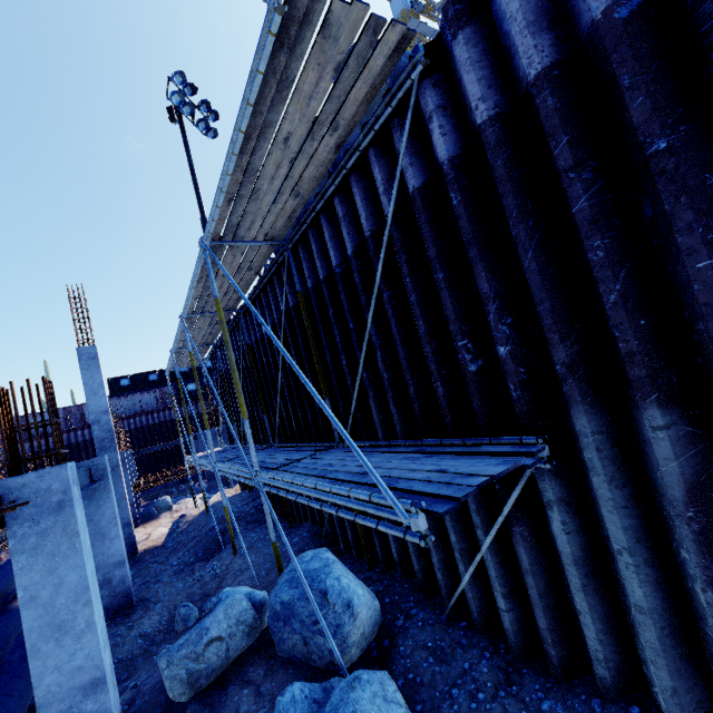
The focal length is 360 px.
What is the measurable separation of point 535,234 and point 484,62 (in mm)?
1637

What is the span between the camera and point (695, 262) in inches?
87.3

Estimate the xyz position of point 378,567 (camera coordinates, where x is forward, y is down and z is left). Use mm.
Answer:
(6273, 3715, -382)

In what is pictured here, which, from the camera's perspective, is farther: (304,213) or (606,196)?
(304,213)

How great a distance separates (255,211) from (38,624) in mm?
5768

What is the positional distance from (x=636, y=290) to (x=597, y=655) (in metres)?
3.21

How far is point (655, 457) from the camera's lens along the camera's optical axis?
2.58m

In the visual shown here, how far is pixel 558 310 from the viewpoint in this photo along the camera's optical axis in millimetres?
2992

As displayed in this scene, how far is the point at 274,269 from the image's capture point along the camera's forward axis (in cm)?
753

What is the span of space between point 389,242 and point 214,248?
339 cm

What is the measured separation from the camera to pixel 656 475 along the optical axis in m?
2.62

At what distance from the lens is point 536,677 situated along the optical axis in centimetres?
367

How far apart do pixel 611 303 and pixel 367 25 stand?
10.4 feet

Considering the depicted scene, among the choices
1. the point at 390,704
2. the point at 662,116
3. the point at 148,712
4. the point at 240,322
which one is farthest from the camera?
the point at 240,322

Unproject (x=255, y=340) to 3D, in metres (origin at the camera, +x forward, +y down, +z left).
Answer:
(9.88, -0.45, 2.79)

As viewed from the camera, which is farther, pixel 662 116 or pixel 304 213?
pixel 304 213

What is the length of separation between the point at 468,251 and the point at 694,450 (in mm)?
2371

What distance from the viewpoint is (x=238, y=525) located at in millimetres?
10734

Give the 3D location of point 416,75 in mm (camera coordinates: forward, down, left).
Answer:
(3607, -2846, -603)

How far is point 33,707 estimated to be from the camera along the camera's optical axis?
5441 millimetres

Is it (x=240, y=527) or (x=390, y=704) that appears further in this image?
(x=240, y=527)

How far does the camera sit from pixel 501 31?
3051 millimetres

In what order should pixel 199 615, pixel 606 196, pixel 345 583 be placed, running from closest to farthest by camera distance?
1. pixel 606 196
2. pixel 345 583
3. pixel 199 615
